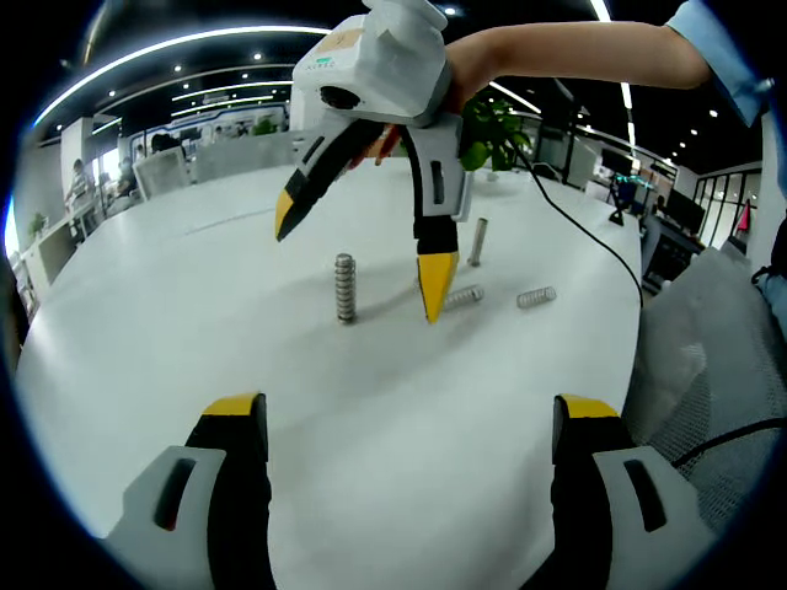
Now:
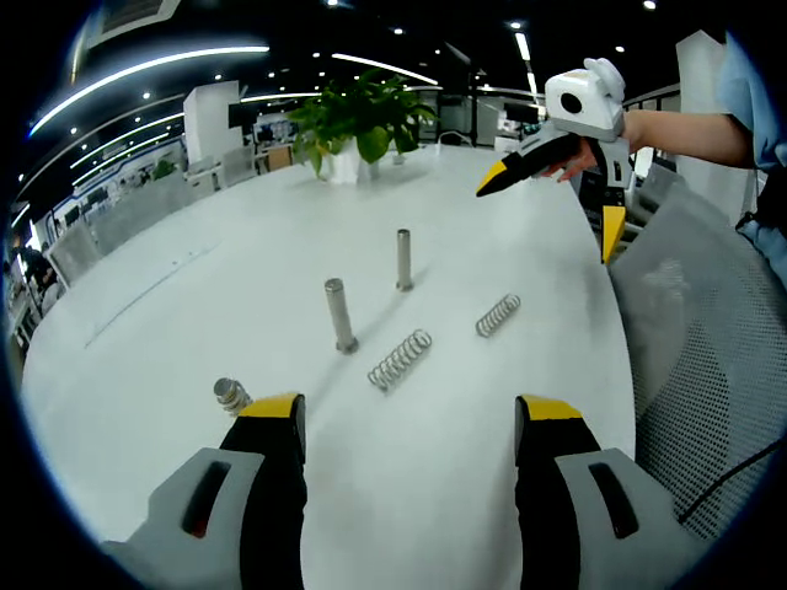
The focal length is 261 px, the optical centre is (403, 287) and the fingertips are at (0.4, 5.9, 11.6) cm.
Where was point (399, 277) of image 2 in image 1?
[471, 254]
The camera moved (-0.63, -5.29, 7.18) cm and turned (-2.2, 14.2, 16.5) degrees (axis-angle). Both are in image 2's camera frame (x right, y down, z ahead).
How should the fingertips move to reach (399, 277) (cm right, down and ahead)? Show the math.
In image 1: (471, 254)
Lens distortion: small
Corrected for the turn = (471, 254) rotated by (2.2, -14.2, -16.5) degrees = (393, 236)
Parallax in y = 236 - 277 = -41 px
Pixels from centre = 236 - 287 = -51 px
Depth = (focal length * move down - pixels from centre * move ahead) / parallax = (261 * (-5.29) - (-51) * 7.18) / (-41) = (-1380.69 - (-366.18)) / (-41) = -1014.51 / (-41) = 24.7 cm
Right of the camera = (x - centre x) * depth / focal length = (399 - 403) * 24.7 / 261 = -0.4 cm
Down from the camera = (y - centre y) * depth / focal length = (277 - 287) * 24.7 / 261 = -0.9 cm
Offset = (right, down, depth) - fingertips = (-0.4, -0.9, 24.7) - (0.4, 5.9, 11.6) = (-0.8, -6.8, 13.1) cm
Is that point where the fingertips would close? no
